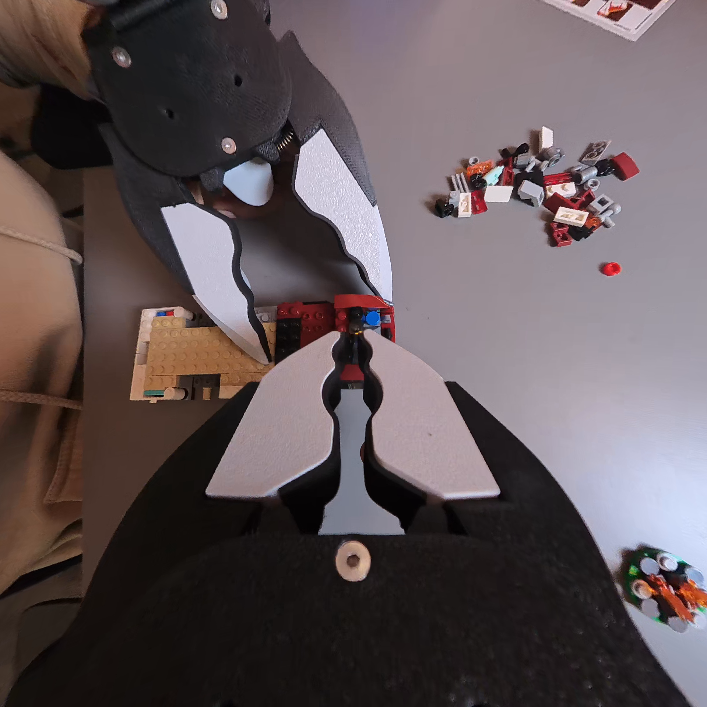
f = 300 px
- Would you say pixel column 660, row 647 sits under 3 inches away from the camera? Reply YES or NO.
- NO
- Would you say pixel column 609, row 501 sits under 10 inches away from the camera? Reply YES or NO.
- YES
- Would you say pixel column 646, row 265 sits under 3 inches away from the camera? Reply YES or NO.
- NO
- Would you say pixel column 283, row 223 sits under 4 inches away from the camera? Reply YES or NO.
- NO
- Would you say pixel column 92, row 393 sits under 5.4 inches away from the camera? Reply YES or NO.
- NO
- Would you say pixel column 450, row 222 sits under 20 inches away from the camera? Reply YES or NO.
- YES
